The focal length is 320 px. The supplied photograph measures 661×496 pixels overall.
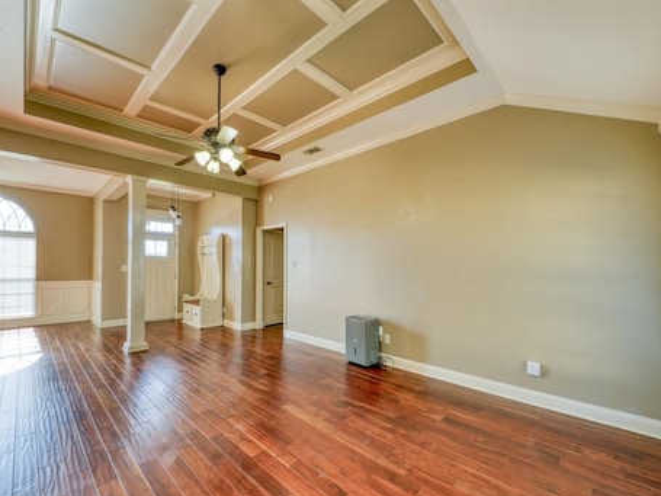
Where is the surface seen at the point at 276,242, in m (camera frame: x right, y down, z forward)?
(-1.29, -0.10, 7.07)

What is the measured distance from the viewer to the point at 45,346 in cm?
464

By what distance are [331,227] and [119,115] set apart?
3377 millimetres

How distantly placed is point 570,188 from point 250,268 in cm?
520

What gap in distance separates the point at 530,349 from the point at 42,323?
349 inches

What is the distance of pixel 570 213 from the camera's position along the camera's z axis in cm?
335

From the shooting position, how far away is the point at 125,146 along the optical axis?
4407 millimetres

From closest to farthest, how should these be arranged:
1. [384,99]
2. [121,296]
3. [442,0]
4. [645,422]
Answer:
[442,0] → [645,422] → [384,99] → [121,296]

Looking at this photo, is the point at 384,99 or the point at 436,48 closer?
the point at 436,48

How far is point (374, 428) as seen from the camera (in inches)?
107

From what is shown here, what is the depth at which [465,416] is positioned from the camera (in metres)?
3.05

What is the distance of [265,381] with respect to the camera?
11.9 feet

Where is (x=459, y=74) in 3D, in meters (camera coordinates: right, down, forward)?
(1.17, -1.62, 3.33)

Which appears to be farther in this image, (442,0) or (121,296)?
(121,296)

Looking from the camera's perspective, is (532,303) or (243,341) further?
(243,341)

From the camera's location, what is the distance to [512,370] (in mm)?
3543

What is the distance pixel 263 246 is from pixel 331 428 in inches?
180

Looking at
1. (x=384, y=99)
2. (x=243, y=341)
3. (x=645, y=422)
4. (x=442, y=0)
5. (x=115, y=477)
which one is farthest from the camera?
(x=243, y=341)

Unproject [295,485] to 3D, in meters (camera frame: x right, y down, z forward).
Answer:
(-0.24, 1.50, 1.93)

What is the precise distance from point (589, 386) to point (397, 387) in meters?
1.68

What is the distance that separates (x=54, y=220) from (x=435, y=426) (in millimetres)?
8395

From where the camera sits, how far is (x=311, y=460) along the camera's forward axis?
2.20 meters

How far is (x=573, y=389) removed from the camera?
323cm
